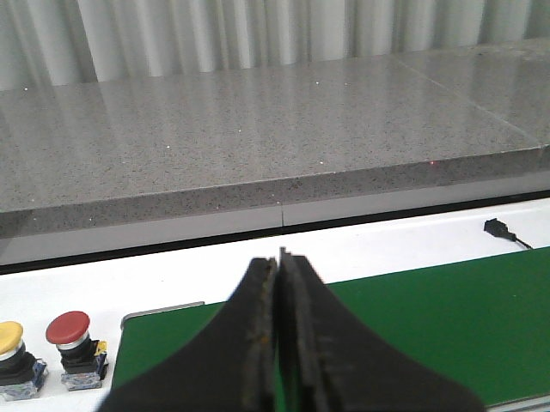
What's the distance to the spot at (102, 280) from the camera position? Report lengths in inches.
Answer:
22.0 inches
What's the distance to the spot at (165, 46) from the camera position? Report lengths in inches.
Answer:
42.5 inches
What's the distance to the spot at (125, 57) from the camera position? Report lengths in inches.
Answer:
42.8 inches
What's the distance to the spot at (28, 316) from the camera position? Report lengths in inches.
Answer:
20.2 inches
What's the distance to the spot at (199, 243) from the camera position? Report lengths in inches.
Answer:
24.3 inches
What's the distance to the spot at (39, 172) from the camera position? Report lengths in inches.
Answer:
25.3 inches
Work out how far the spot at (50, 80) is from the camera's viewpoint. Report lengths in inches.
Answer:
42.6 inches
